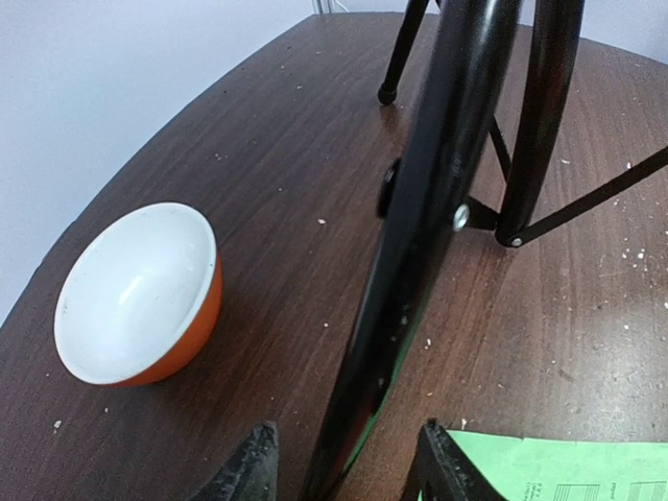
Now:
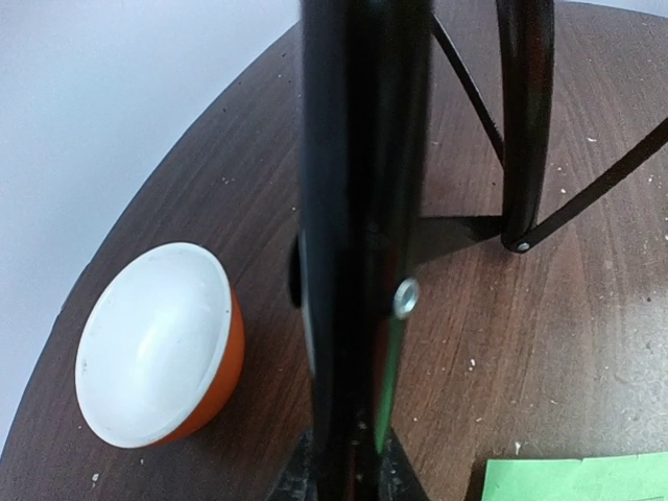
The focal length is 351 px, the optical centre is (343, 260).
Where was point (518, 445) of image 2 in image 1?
[464, 421]
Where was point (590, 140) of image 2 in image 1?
[564, 161]
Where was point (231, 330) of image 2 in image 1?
[212, 282]
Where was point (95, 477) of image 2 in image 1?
[57, 424]
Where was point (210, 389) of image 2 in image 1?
[186, 333]
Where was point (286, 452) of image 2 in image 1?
[247, 408]
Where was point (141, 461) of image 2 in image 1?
[105, 410]
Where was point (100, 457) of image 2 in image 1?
[65, 404]
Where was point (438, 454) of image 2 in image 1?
[389, 422]
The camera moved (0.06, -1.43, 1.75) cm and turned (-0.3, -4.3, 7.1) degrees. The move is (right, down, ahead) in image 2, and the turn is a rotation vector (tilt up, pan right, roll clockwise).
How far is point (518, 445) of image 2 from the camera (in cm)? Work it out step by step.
Match in image 1: (464, 421)
Lens distortion: too large to triangulate
Depth ~ 13.2 cm
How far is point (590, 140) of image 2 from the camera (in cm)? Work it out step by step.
Match in image 1: (564, 161)
Lens distortion: too large to triangulate
Depth ~ 21.1 cm
